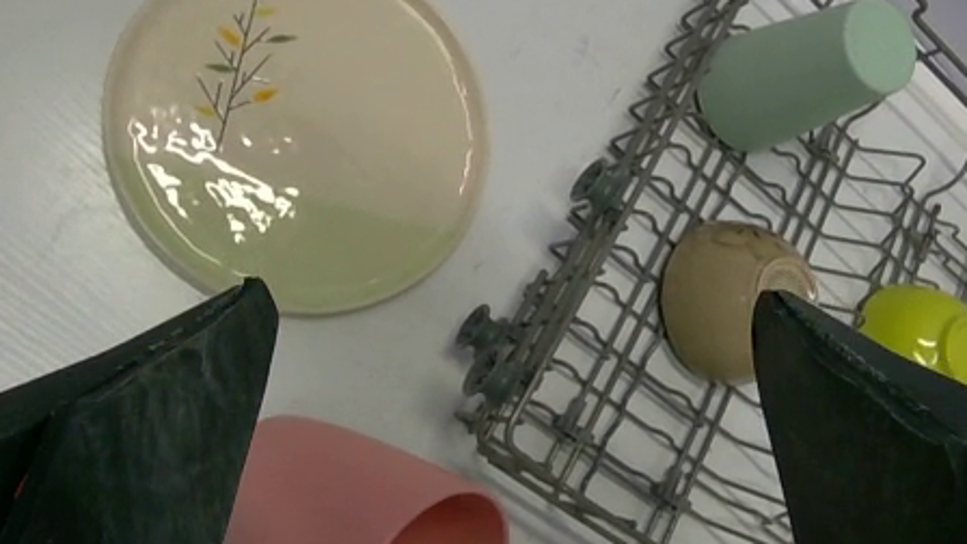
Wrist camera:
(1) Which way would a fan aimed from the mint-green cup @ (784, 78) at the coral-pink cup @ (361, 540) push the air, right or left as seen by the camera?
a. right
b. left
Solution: b
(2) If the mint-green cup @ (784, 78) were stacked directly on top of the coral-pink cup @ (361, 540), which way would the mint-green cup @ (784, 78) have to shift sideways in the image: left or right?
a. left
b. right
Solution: a
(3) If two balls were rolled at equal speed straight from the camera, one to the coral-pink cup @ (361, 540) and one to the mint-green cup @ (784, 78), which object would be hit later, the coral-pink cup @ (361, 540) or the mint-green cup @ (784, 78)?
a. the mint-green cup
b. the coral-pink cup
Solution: a
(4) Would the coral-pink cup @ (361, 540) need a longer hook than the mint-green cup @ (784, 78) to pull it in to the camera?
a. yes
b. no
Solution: b
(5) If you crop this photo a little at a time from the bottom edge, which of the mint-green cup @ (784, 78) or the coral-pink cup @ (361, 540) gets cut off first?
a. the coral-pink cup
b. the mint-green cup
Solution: a
